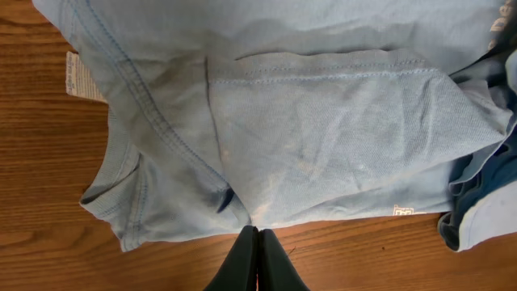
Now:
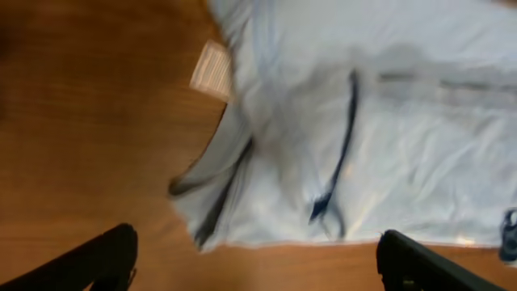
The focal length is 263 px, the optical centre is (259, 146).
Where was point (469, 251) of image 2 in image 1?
[410, 222]
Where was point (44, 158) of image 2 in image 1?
out of view
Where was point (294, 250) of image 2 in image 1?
[221, 242]
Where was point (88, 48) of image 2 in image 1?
out of view
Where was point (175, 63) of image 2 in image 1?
[33, 72]
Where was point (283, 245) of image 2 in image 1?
[207, 238]
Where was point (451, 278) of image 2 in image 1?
on the gripper
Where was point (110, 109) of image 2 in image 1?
out of view
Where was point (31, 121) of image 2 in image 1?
out of view
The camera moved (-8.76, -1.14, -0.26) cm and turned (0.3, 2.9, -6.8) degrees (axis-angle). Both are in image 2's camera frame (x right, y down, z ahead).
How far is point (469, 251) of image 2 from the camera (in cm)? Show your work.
In image 1: (410, 222)
Lens distortion: small
Corrected for the turn = (410, 222) rotated by (-0.3, -2.9, 6.8) degrees = (383, 238)
Disparity in x = 383 − 469 = -86 px
Pixels from centre = 383 − 259 = 124 px
Depth = (focal length × move right − pixels from centre × move ahead) ÷ disparity = (263 × (-8.76) − 124 × (-0.26)) ÷ (-86) = (-2303.88 − (-32.24)) ÷ (-86) = -2271.64 ÷ (-86) = 26.4 cm
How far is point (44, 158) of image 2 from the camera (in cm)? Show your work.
In image 1: out of view, so can't triangulate
Depth by eye ≈ 16.9 cm
